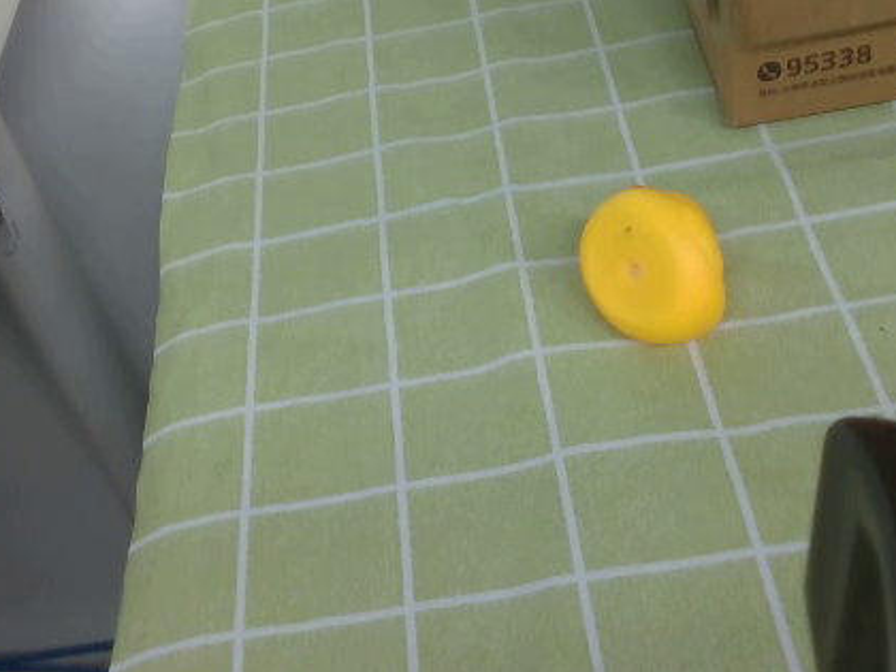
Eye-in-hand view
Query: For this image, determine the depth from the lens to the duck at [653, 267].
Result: About 40.9 cm.
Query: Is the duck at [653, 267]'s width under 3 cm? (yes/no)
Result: No.
